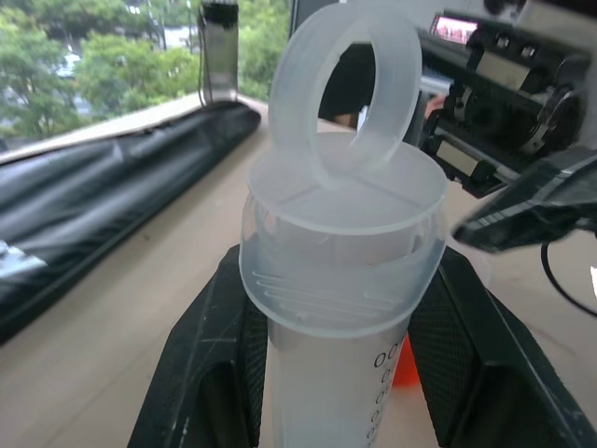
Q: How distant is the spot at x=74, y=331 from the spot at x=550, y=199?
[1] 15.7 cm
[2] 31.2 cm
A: 2
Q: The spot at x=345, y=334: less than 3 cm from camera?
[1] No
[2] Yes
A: 1
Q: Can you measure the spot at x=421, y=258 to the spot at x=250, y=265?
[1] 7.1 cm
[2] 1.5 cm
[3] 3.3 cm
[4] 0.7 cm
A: 3
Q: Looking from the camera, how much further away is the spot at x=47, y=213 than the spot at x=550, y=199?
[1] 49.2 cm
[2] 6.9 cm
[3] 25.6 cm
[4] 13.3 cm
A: 3
